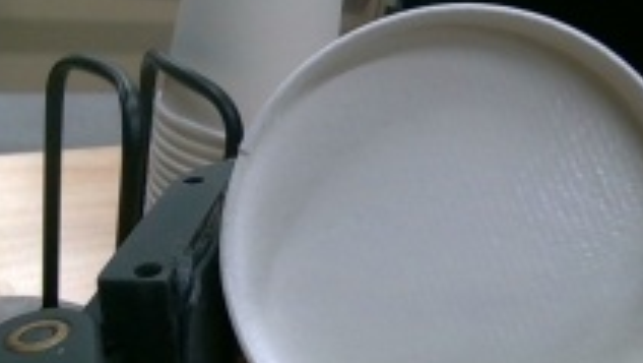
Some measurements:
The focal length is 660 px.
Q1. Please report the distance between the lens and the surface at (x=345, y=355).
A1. 8.2 cm.

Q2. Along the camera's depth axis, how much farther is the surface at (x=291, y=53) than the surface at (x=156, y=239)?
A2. 16.8 cm.

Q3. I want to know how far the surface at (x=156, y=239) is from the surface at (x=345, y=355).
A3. 2.7 cm.

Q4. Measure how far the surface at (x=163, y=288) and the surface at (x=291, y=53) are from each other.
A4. 18.7 cm.

